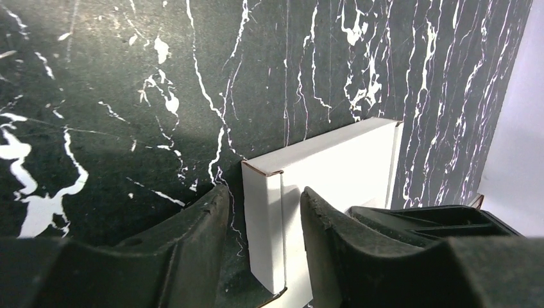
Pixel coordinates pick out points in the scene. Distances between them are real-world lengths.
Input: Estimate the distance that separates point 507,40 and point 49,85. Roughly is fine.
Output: Approximately 24in
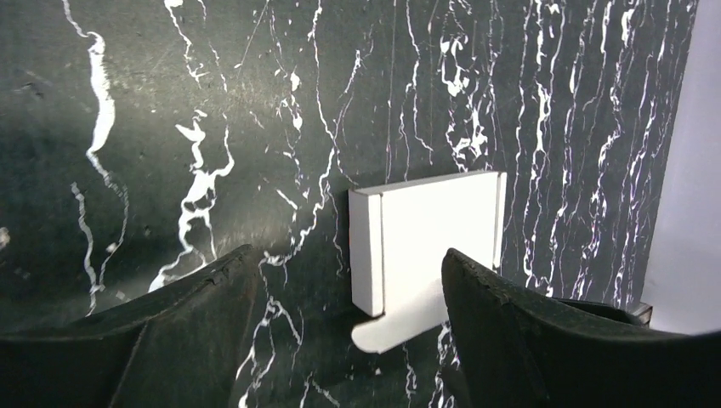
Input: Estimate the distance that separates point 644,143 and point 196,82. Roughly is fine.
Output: Approximately 24in
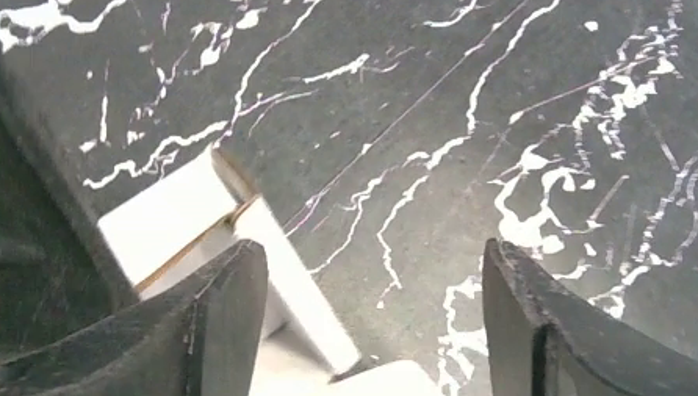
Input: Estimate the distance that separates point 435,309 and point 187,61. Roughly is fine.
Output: Approximately 5in
